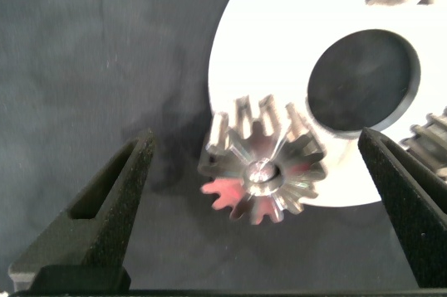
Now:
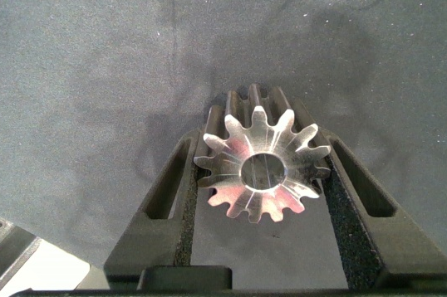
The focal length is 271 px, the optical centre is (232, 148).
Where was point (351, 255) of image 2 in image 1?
on the gripper
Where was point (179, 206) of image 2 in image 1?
on the gripper
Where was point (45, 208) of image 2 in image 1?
out of view
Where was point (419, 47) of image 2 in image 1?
out of view
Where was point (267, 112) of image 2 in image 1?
on the gripper
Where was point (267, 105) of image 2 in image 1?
on the gripper
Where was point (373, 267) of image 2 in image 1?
on the gripper
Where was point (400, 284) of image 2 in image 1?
on the gripper
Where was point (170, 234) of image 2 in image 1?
on the gripper
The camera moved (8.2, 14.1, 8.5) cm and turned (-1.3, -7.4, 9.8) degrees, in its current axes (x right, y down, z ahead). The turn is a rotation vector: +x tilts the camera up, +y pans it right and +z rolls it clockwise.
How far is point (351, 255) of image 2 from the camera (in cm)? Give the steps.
Same point in image 1: it moves with the camera, so can't triangulate
Estimated depth ≈ 8.1 cm
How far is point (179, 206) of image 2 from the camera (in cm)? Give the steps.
Same point in image 1: it moves with the camera, so can't triangulate
Estimated depth ≈ 7.8 cm
